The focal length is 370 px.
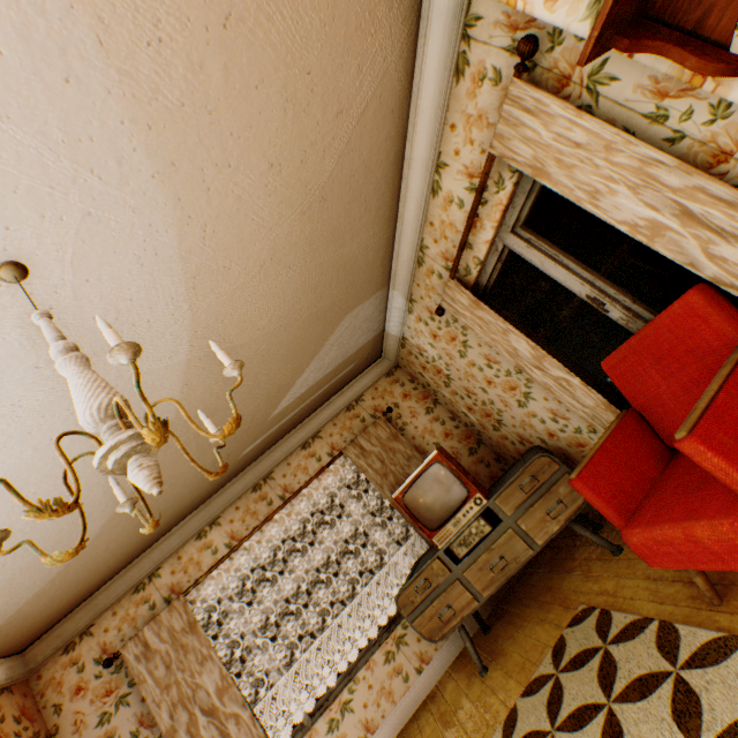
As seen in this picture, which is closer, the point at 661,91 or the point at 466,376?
the point at 661,91

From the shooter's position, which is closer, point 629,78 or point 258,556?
point 629,78

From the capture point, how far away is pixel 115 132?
4.82ft

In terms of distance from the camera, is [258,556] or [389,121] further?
[258,556]

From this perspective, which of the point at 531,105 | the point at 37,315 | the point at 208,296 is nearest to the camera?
the point at 37,315

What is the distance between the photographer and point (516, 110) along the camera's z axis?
2.00 m

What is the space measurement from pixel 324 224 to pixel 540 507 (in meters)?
2.96

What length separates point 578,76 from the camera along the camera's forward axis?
5.94ft

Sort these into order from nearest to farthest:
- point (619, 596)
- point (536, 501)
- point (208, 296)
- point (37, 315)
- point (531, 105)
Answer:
point (37, 315)
point (531, 105)
point (208, 296)
point (619, 596)
point (536, 501)

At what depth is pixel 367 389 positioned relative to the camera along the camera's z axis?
17.8ft

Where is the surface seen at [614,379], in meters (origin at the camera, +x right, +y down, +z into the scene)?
(1.65, 0.07, 2.49)

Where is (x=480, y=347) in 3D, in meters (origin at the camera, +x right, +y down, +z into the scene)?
(1.14, -0.22, 3.79)

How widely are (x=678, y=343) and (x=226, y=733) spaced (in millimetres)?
5109

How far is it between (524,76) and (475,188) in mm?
722

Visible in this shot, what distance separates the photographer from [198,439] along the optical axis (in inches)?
138

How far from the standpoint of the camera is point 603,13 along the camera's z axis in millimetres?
1123

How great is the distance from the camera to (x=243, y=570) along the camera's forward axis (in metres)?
4.42

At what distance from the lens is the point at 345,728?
374 centimetres

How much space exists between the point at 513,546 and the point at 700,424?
2260 millimetres

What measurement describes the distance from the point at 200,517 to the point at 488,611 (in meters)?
3.58

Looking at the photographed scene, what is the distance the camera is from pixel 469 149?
249 centimetres

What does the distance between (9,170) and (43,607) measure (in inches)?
165

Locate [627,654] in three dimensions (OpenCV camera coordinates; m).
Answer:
(1.47, 1.63, 2.10)
